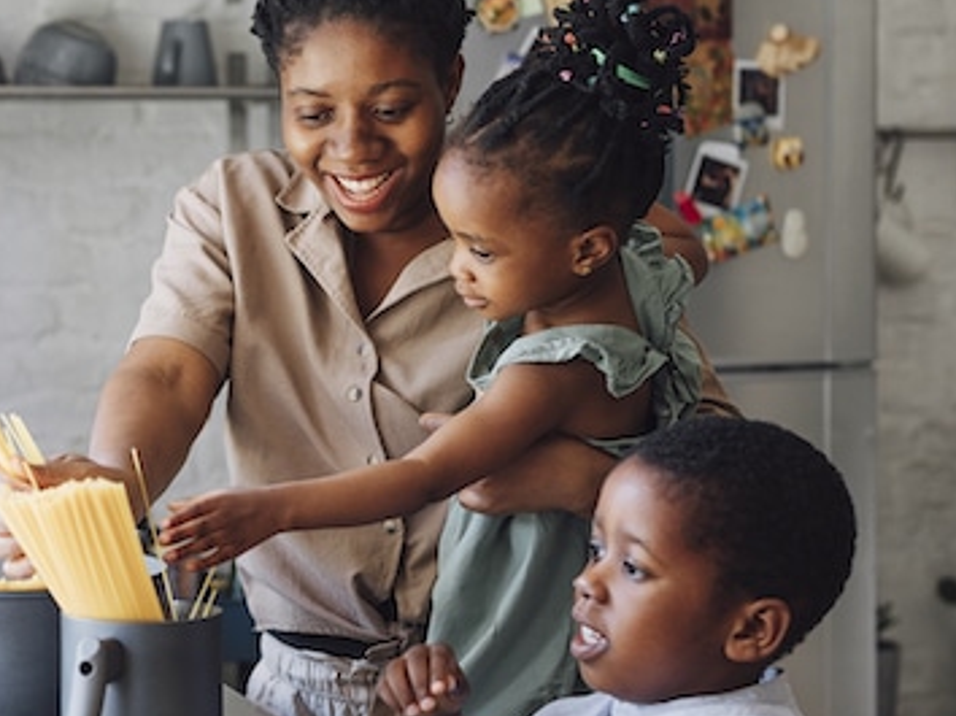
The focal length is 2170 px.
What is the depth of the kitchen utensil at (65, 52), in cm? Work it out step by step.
Opposite edges: (17, 58), (116, 61)
True size ≈ 17.7 cm
Size in pixels = √((116 − 17)² + (61 − 58)²) = 99 px
Depth = focal length × true size / size in pixels = 2170 × 17.7 / 99 = 388.0 cm
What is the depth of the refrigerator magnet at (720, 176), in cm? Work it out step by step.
Opposite edges: (716, 139), (716, 212)
True size ≈ 12.8 cm
Size in pixels = 212 − 139 = 73 px
Depth = focal length × true size / size in pixels = 2170 × 12.8 / 73 = 380.5 cm
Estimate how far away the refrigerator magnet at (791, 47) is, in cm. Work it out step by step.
Opposite edges: (762, 41), (812, 63)
True size ≈ 9.7 cm
Size in pixels = √((812 − 762)² + (63 − 41)²) = 55 px
Depth = focal length × true size / size in pixels = 2170 × 9.7 / 55 = 382.7 cm
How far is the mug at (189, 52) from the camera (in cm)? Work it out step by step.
Opposite edges: (184, 18), (184, 86)
True size ≈ 12.3 cm
Size in pixels = 86 − 18 = 68 px
Depth = focal length × true size / size in pixels = 2170 × 12.3 / 68 = 392.5 cm
